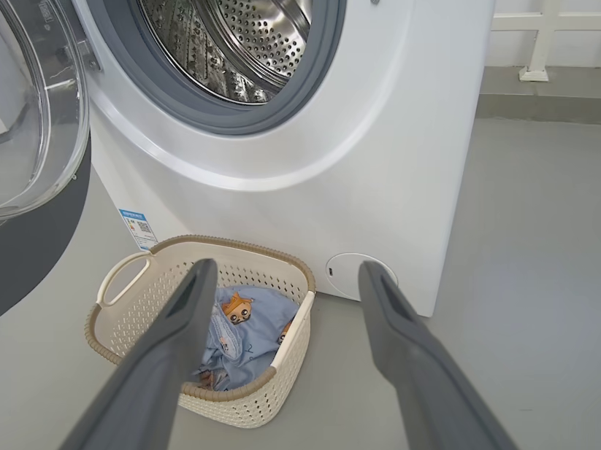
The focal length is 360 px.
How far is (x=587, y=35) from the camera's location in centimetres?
101.2

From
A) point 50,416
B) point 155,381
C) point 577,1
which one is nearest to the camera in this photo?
point 155,381

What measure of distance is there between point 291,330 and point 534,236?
1.714 ft

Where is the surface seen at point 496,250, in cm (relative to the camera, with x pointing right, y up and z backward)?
(34.2, -4.5, -66.0)

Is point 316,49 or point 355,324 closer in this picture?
point 316,49

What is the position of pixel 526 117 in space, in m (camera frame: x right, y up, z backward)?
(0.611, 0.292, -1.009)

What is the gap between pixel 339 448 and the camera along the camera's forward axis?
44.1 centimetres

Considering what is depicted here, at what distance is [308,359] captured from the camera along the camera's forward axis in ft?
1.741

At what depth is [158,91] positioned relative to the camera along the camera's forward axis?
472 millimetres

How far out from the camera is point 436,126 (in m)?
0.352

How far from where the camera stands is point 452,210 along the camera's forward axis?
408mm

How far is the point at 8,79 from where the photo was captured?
0.388m

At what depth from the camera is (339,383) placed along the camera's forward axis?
0.501m

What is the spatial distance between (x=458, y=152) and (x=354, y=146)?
10.3 centimetres

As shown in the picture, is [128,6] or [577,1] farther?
[577,1]

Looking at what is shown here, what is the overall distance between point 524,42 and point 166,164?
41.26 inches

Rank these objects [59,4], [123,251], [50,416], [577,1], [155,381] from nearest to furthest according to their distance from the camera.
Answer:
[155,381]
[59,4]
[50,416]
[123,251]
[577,1]

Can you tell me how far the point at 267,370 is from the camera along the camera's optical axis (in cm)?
36.8

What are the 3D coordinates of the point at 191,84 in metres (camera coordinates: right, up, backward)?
(-0.160, 0.204, -0.511)

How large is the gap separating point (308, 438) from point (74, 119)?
50.9 centimetres

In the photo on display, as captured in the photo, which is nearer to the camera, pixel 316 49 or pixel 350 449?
pixel 316 49

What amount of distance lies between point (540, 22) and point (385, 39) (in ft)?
2.892

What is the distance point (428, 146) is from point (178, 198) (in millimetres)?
385
